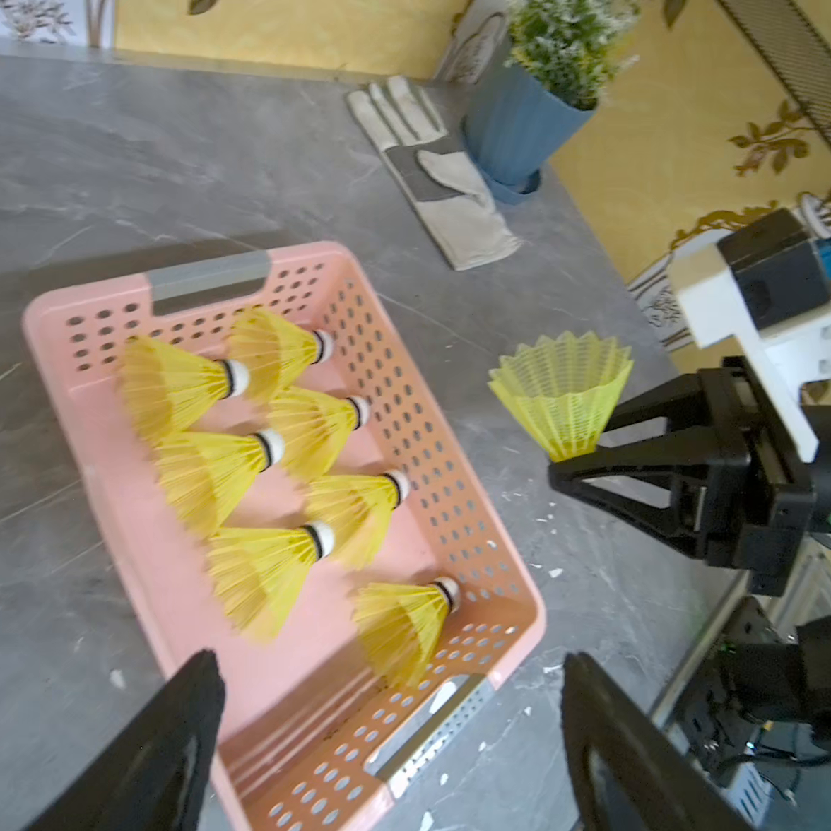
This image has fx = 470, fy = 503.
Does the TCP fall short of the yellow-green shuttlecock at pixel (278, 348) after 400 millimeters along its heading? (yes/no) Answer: no
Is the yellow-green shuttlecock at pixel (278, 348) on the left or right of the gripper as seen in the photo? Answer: The lateral correction needed for the yellow-green shuttlecock at pixel (278, 348) is to the left.
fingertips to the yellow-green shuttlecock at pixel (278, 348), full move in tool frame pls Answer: The fingertips will meet the yellow-green shuttlecock at pixel (278, 348) after a gripper-frame move of 74 millimeters left, 27 millimeters down and 257 millimeters forward.
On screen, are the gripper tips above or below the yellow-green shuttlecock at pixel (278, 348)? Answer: In the image, the gripper tips are below the yellow-green shuttlecock at pixel (278, 348).
